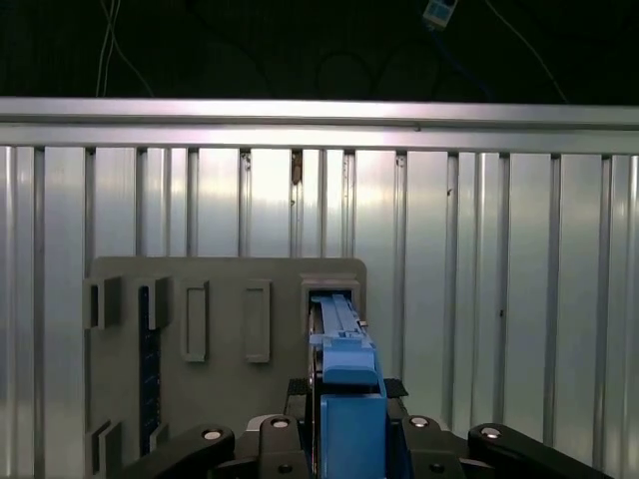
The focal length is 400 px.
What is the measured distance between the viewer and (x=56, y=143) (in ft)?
0.997

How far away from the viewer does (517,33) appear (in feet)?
3.684

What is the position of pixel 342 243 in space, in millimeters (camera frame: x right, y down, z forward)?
(20, 0, 306)

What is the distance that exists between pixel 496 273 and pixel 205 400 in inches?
9.59

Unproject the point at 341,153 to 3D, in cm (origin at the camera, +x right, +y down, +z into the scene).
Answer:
(1.9, -7.0, 30.5)

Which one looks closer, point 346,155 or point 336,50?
point 346,155

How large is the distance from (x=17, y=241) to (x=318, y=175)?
0.784 feet

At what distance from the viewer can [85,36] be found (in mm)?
1138

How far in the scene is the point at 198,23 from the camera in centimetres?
113.1

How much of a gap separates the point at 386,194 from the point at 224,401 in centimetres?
20.0

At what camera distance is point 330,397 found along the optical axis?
4.93 inches

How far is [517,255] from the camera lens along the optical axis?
30.6 cm

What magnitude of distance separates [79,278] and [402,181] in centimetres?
26.3

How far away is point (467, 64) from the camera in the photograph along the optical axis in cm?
112.3

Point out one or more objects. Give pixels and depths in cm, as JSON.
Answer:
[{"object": "blue rail", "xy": [344, 348], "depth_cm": 13.5}]

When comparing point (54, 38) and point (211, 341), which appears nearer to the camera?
point (211, 341)

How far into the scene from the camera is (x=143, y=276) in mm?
296

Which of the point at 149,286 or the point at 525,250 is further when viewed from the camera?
the point at 525,250
